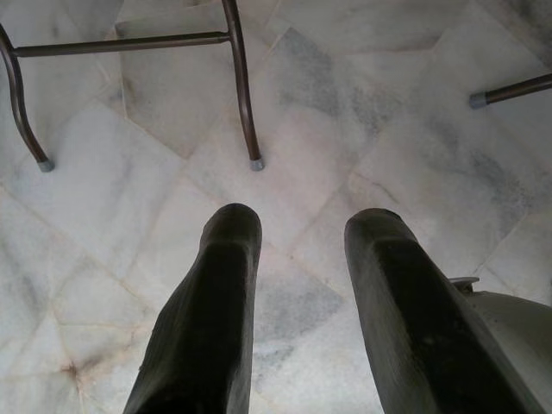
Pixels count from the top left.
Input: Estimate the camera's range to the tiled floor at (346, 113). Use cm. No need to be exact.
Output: 69cm
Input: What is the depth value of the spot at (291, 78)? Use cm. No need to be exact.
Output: 71cm
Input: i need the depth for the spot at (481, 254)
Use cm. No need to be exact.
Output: 65cm
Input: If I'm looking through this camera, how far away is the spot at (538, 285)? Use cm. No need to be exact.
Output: 64cm
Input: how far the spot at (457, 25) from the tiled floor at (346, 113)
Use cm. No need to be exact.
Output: 27cm
